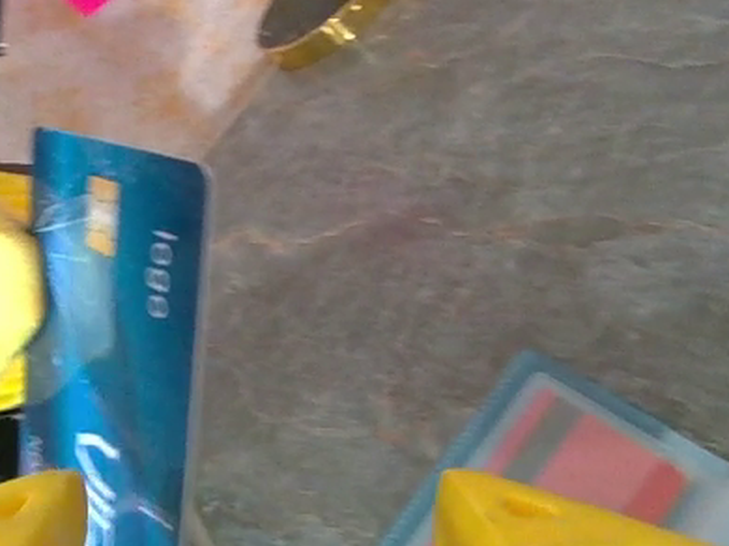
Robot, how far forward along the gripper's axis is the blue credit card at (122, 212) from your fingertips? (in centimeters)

Something like 2.3 centimeters.

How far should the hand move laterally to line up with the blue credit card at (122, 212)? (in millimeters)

19 millimeters to the left, roughly.

